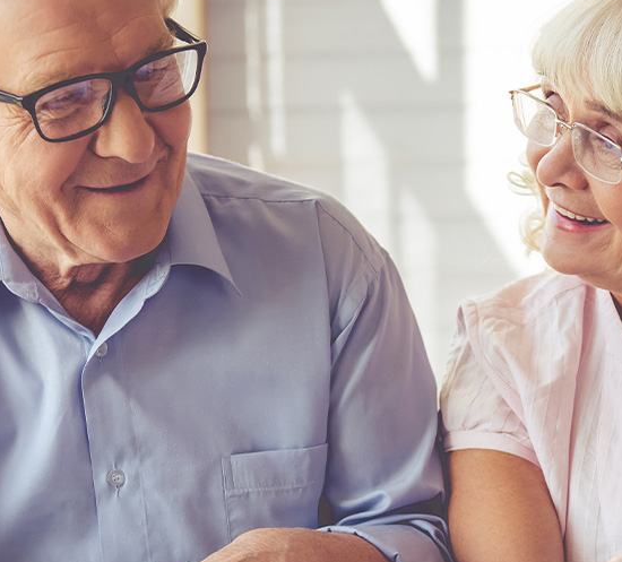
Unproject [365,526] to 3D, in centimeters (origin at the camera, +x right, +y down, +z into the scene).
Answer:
(7, 29, 142)

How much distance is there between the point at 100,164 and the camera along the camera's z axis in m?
1.39

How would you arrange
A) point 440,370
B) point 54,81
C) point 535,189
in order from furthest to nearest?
1. point 440,370
2. point 535,189
3. point 54,81

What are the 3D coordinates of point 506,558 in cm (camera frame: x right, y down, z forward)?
(22, 32, 135)

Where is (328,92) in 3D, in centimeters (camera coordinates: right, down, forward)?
(7, -72, 464)

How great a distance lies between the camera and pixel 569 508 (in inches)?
56.7

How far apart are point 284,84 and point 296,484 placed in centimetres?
336

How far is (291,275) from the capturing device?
1.55 m

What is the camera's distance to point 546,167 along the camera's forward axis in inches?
56.7

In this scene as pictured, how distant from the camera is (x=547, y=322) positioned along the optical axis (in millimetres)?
1549

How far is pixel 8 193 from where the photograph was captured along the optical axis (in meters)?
1.43

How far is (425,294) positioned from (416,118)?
0.66 metres

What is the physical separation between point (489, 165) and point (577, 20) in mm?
3107

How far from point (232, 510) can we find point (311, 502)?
105 millimetres

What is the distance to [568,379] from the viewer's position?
4.86 ft

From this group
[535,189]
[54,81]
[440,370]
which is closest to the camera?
[54,81]

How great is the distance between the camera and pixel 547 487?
145 centimetres

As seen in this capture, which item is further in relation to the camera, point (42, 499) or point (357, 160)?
point (357, 160)

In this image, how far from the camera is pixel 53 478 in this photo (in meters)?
1.42

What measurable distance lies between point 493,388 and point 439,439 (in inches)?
4.8

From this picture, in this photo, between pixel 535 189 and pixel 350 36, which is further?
pixel 350 36

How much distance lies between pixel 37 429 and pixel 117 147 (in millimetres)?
350

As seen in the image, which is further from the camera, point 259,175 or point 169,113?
point 259,175
